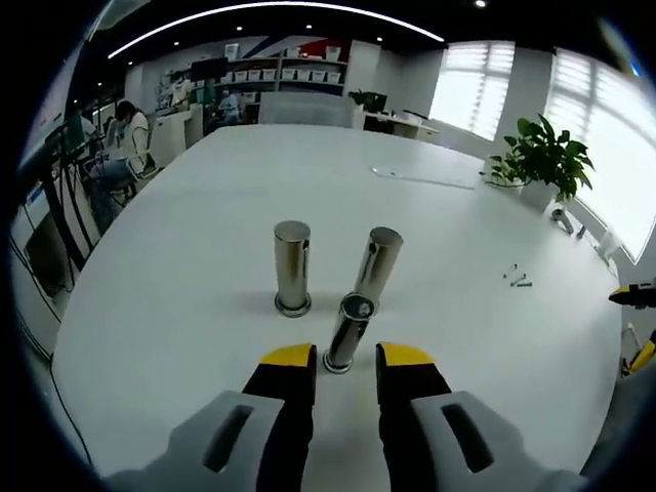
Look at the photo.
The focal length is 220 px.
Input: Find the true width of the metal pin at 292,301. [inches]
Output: The real-world width of the metal pin at 292,301 is close to 0.7 in.
